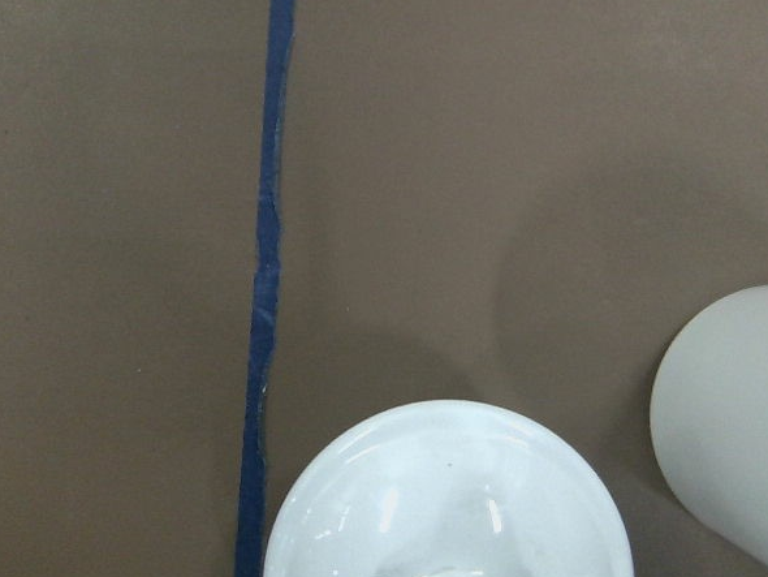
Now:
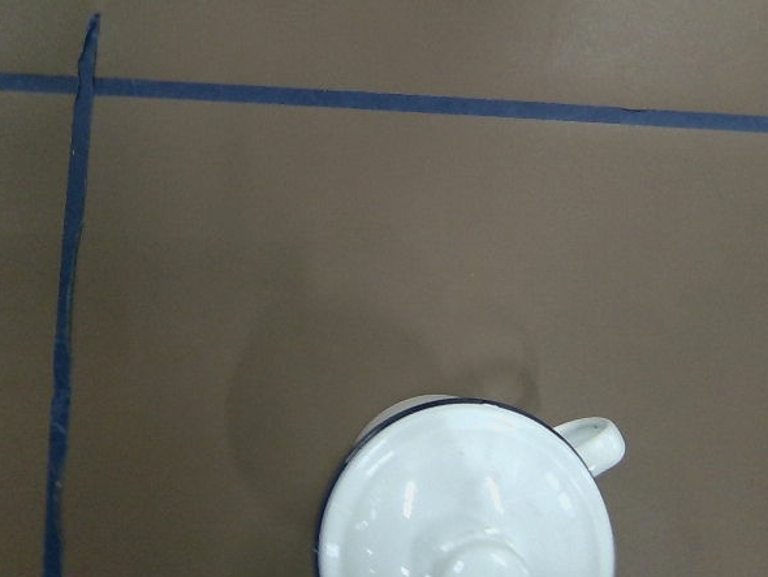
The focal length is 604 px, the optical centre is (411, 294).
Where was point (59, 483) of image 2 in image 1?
[264, 390]
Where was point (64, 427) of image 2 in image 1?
[271, 316]
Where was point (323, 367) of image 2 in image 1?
[619, 247]
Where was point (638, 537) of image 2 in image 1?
out of view
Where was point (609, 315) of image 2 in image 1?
out of view
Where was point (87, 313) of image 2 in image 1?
[302, 161]
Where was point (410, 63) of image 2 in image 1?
out of view
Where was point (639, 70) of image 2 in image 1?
out of view
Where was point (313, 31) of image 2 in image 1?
out of view
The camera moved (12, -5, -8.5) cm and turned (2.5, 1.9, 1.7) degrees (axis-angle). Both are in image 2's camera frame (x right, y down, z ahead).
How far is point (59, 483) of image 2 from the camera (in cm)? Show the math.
In image 1: (264, 390)
Lens distortion: small
Without the rotation = (264, 390) rotated by (-2.5, -1.9, -1.7) degrees = (245, 423)
Shift in x = 245 - 59 = 186 px
Pixels from centre = 245 - 411 = -166 px
Depth = (focal length × move right - pixels from centre × move ahead) / shift = (604 × 12 - (-166) × (-8.5)) / 186 = (7248 - 1411) / 186 = 5837 / 186 = 31.4 cm
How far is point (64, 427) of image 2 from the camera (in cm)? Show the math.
In image 1: (271, 316)
Lens distortion: small
Without the rotation = (271, 316) rotated by (-2.5, -1.9, -1.7) degrees = (250, 347)
Shift in x = 250 - 64 = 186 px
Pixels from centre = 250 - 411 = -161 px
Depth = (focal length × move right - pixels from centre × move ahead) / shift = (604 × 12 - (-161) × (-8.5)) / 186 = (7248 - 1368.5) / 186 = 5879.5 / 186 = 31.6 cm
